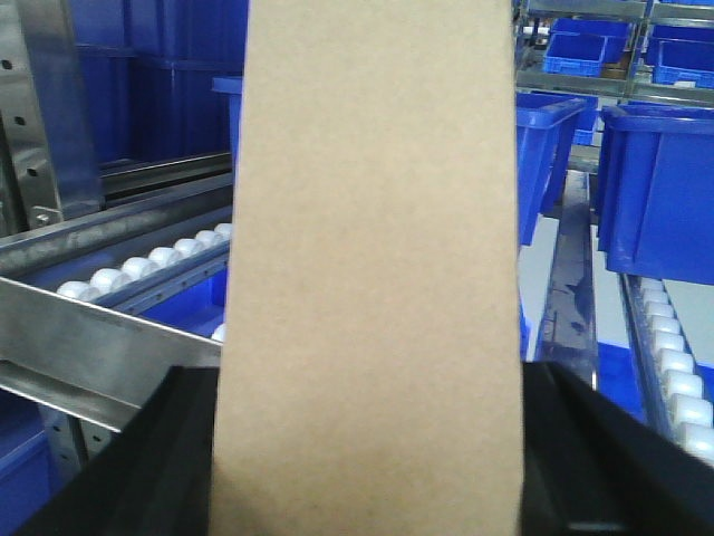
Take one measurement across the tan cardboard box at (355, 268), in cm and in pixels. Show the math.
True size: about 4.6 cm
Edge pixels: (230, 268), (517, 268)
Size in pixels = 517 - 230 = 287 px
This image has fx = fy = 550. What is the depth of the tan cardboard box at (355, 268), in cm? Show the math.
Distance from the camera = focal length * true size / size in pixels = 550 * 4.6 / 287 = 8.8 cm
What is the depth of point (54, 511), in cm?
6.7
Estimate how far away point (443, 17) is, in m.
0.093
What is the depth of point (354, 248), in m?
0.089
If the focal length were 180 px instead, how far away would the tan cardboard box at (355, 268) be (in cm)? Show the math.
Distance from the camera = focal length * true size / size in pixels = 180 * 4.6 / 287 = 2.9 cm
